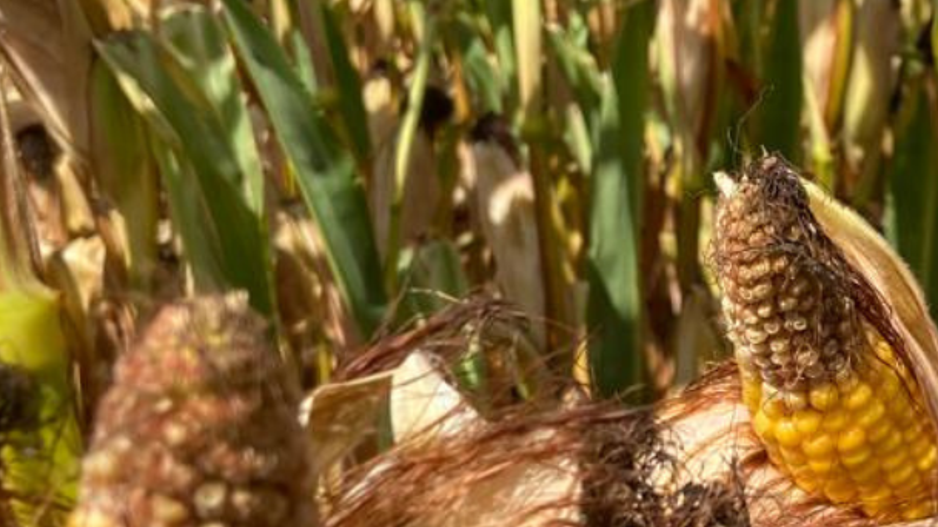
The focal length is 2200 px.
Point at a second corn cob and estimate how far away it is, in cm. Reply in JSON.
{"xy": [820, 355], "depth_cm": 56.7}
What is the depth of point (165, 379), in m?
0.427
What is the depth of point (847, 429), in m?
0.579
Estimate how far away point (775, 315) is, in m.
0.557
